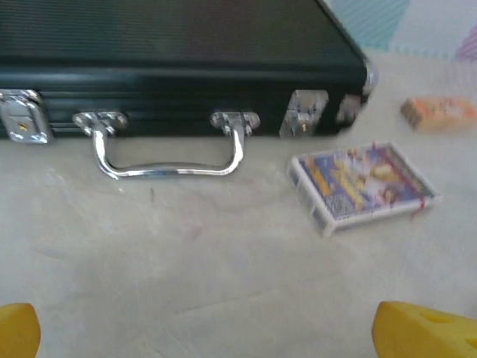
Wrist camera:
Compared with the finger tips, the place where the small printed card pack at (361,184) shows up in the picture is higher.
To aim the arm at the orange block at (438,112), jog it 8.3 inches to the right and 0.4 inches up.
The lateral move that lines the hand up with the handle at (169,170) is 0.9 inches to the left.
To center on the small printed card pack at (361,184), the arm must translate right.
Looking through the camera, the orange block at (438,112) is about 11.7 inches away.
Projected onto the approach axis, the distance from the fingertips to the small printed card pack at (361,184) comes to 5.4 inches.
